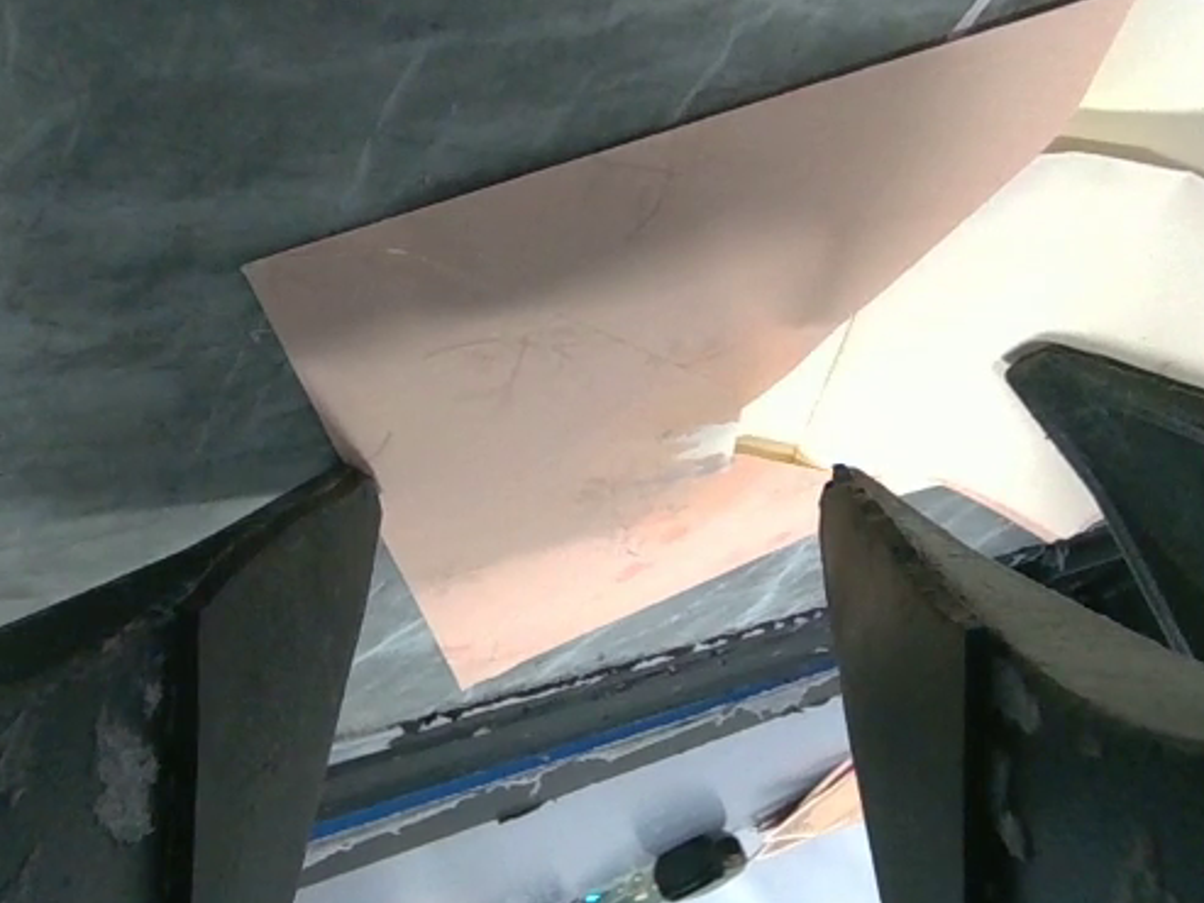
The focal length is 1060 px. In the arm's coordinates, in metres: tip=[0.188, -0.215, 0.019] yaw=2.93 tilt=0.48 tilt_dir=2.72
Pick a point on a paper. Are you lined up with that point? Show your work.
Paper: pixel (538, 333)
Going straight down, the gripper lands at: (550, 408)
Offset right in the image ≈ 0.000 m
Offset up in the image ≈ 0.020 m
Image right, in the arm's axes = (cos(yaw), sin(yaw)) = (cos(2.93), sin(2.93)) = (-0.978, 0.210)
Image up, in the arm's axes = (-sin(yaw), cos(yaw)) = (-0.210, -0.978)
Move = offset right × image right + offset up × image up = 0.000 × (-0.978, 0.210) + 0.020 × (-0.210, -0.978) = (-0.004, -0.020) m
Target = tip + move = (0.188, -0.215) + (-0.004, -0.020) = (0.184, -0.235) m
Length of the move = √((-0.004)² + (-0.020)²) = 0.02040 m
Lined up (within 0.02 m)? 0.02040 ≥ 0.02, so no
